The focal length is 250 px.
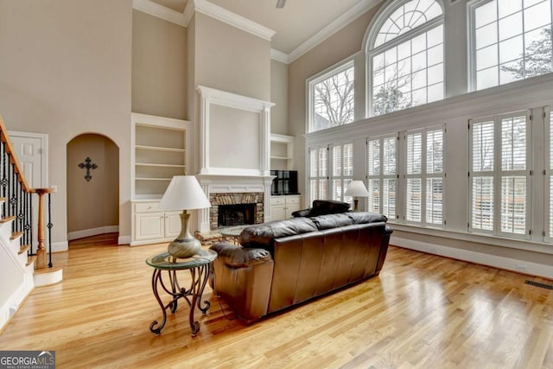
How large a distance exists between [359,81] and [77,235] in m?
7.49

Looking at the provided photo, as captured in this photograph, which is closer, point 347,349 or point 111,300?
point 347,349

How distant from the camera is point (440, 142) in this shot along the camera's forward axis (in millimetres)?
4449

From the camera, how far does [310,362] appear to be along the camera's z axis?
175cm

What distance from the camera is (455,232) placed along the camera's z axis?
13.8 feet

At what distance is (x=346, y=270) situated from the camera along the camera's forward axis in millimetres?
2896

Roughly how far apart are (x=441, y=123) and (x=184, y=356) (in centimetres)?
506

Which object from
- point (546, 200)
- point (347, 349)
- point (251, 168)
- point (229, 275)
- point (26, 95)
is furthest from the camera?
point (251, 168)

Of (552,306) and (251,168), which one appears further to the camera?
(251,168)

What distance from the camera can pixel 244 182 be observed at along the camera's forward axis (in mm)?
6098

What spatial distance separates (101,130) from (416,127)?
6.21 metres

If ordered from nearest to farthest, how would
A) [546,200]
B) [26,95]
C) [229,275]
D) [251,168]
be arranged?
[229,275] < [546,200] < [26,95] < [251,168]

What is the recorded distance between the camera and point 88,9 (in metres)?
4.79

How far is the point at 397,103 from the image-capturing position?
5242mm

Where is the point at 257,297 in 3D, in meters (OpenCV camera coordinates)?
(-0.16, 0.99, 2.16)

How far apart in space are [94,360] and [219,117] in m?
4.98

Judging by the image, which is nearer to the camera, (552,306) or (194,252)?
(194,252)

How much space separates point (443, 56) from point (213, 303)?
216 inches

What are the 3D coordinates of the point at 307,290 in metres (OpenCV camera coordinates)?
(0.32, 1.10, 2.54)

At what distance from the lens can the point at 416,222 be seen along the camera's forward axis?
15.6ft

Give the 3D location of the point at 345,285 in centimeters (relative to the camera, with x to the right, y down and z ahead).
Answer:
(84, 123, 301)

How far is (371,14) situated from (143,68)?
5.42m

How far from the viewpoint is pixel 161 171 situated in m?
5.95
